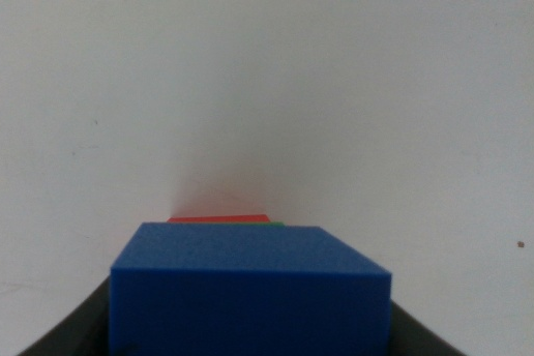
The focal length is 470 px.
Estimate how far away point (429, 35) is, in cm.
23.5
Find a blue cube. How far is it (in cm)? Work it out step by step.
Pixel: (250, 300)
Edge pixels: (110, 297), (389, 297)
Size in the image = 389 − 110 = 279 px
Actual size ≈ 5.4 cm
Depth = focal length × actual size / size in the image = 470 × 5.4 / 279 = 9.1 cm
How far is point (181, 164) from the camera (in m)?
0.237
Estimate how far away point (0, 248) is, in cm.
23.8
